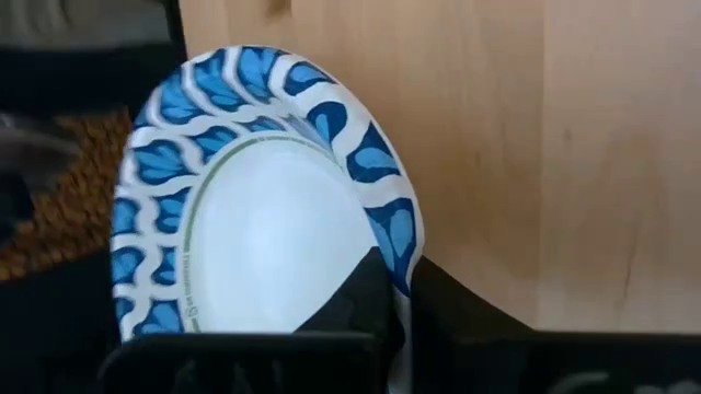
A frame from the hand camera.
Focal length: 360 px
Operator: in the picture how much farther away the spot at (271, 320) is than the spot at (440, 182)
In cm, please. Tell me briefly.
Robot: About 3.9 cm.
Operator: What's the z-distance of the spot at (448, 91) from the camera? In cm, please. Tell me briefly.
Robot: Estimated at 10.6 cm.
Operator: So how far away from us is the spot at (544, 229) in this picture? In cm, please. Tell me briefly.
Robot: About 9.8 cm from the camera.
Operator: How much distance separates the camera from the spot at (651, 271)? In cm, please. Tell me briefly.
Robot: Depth: 8.5 cm.
Operator: What's the 3D distance the spot at (651, 271) to the spot at (537, 291)? In cm, please. Tell me briefly.
Robot: Roughly 2.7 cm in a straight line.
Operator: How far does the camera sit from the spot at (219, 130)? In cm, please. Tell me briefly.
Robot: About 14.7 cm from the camera.
